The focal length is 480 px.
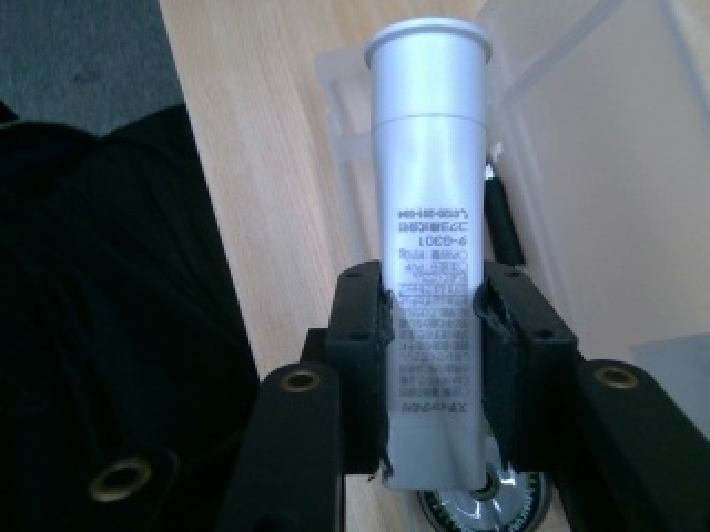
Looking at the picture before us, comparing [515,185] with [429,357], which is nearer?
[429,357]

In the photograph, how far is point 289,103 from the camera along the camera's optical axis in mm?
228

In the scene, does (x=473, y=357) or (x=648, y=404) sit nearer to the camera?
(x=648, y=404)

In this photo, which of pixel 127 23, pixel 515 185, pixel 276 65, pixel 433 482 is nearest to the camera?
pixel 433 482

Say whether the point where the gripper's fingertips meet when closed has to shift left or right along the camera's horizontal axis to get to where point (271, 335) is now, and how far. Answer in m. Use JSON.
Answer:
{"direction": "left", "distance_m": 0.051}

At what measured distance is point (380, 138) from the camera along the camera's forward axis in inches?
3.68

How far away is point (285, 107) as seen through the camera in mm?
228

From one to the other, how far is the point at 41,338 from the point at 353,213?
0.548 ft

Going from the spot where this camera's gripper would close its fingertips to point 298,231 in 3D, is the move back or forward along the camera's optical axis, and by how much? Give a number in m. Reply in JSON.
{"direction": "forward", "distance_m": 0.103}

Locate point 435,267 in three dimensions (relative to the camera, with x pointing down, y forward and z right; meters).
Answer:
(0.000, 0.089, 0.015)

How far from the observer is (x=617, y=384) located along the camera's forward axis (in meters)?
0.065

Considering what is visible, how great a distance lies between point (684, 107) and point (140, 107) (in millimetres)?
1012

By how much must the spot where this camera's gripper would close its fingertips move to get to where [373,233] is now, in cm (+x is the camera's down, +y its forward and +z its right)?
(-2.0, 9.8, -0.8)

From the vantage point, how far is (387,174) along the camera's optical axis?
0.092 meters

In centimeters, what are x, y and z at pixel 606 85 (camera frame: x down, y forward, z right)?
(-8.1, 20.8, 11.3)

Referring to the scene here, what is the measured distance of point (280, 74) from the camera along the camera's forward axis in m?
0.232

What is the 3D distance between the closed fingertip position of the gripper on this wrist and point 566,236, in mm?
115

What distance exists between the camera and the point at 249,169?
0.224 m

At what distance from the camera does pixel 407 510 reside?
0.603ft

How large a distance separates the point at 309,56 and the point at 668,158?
6.66 inches

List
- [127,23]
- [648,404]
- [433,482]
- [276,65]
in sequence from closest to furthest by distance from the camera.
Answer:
1. [648,404]
2. [433,482]
3. [276,65]
4. [127,23]

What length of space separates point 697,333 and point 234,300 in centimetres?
24.0

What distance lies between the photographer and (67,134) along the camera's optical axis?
376mm

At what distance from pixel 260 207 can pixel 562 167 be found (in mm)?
134

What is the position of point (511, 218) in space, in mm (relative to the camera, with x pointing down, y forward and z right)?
(-20, 195, 65)

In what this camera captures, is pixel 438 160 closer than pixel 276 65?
Yes

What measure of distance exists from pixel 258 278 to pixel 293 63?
105 millimetres
